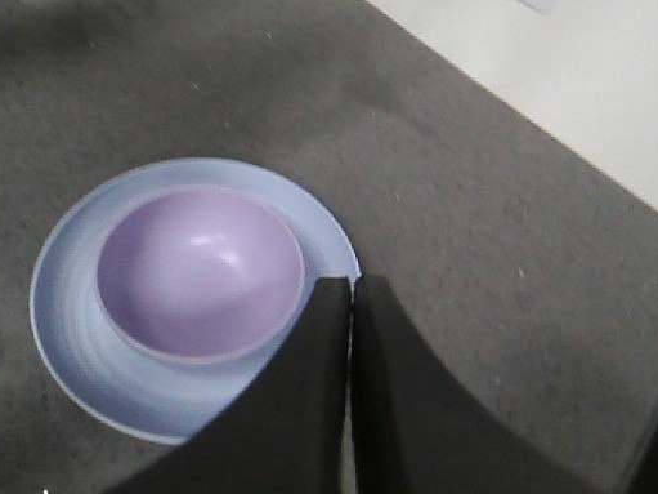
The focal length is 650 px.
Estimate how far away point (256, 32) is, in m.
0.69
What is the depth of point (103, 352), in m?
0.41
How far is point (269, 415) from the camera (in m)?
0.07
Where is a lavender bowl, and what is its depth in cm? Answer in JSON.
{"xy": [202, 267], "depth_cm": 47.2}
